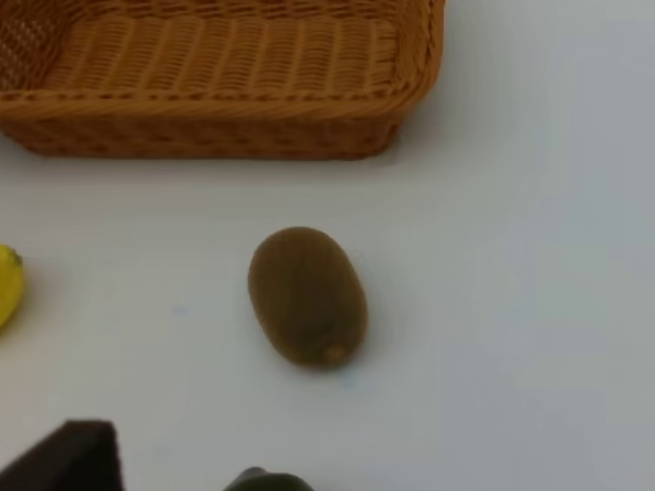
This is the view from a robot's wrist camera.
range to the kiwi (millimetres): 421
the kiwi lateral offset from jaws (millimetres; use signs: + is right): -43
